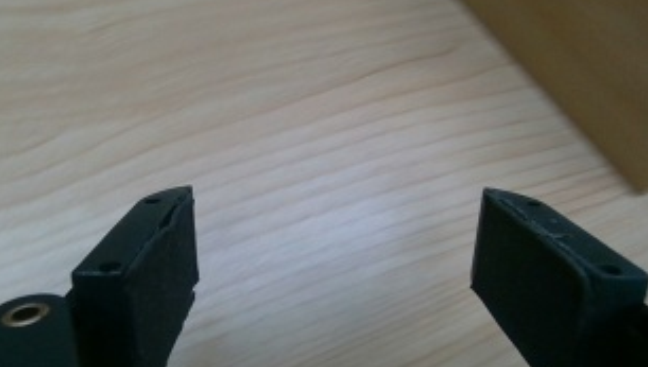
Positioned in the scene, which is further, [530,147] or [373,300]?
[530,147]

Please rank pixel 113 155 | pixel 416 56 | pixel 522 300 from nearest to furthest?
1. pixel 522 300
2. pixel 113 155
3. pixel 416 56

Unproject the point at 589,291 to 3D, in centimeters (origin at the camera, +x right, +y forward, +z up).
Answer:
(3.8, 6.7, -1.5)

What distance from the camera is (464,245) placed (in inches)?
5.71

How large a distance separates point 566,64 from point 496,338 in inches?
4.23

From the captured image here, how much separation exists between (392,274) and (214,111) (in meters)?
0.082

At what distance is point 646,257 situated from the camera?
6.00 inches

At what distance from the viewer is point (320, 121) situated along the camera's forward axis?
16.5 centimetres

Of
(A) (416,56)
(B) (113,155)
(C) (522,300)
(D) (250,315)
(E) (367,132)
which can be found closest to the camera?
(C) (522,300)

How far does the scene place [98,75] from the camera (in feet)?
0.527

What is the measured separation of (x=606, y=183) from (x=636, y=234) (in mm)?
20

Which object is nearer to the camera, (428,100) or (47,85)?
(47,85)

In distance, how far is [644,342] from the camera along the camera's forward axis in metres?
0.065

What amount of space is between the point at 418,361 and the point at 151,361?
7.9 cm

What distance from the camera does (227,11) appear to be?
0.191 metres

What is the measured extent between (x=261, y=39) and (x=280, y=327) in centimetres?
11.6

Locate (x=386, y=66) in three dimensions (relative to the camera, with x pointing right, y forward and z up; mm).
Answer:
(25, 187, 47)

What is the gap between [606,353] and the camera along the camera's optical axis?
0.069 meters

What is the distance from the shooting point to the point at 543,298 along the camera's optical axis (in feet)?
0.252

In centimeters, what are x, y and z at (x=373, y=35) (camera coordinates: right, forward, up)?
(2.1, 19.7, 6.3)

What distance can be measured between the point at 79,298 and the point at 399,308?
91 millimetres

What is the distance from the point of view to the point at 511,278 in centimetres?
8.6

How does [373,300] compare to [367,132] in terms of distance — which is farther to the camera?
[367,132]
